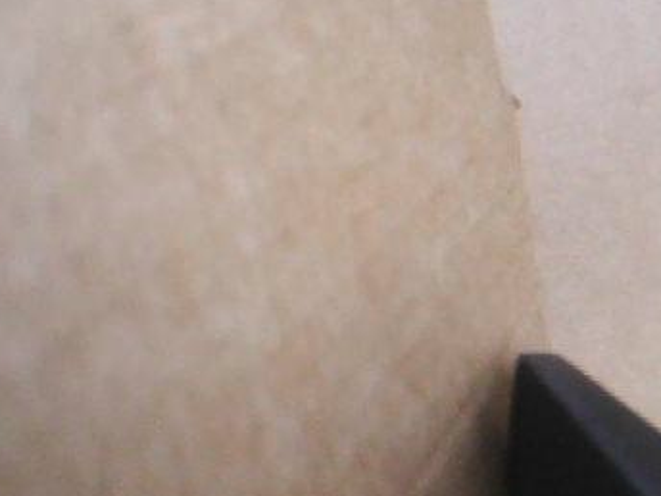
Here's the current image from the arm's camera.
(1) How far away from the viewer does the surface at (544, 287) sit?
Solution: 17.7 centimeters
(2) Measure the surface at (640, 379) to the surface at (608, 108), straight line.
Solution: 5.2 centimeters
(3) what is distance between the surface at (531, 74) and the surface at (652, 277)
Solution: 4.5 centimeters
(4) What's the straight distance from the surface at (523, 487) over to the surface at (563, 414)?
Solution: 1.9 centimeters
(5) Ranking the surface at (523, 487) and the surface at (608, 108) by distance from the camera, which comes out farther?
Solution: The surface at (608, 108)
